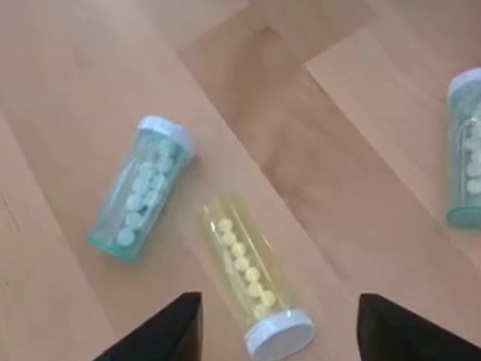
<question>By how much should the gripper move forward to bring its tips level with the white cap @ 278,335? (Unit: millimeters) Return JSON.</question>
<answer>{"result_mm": 62}</answer>
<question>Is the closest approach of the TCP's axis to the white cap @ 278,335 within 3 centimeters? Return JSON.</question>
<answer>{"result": false}</answer>
